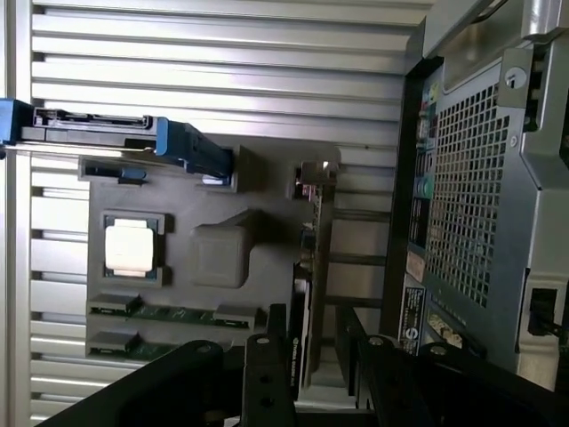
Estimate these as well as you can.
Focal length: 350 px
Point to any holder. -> (222, 253)
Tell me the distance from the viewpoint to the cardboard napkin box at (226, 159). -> Not in this picture
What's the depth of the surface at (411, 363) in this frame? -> 0.101 m
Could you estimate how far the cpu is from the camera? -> 0.301 m
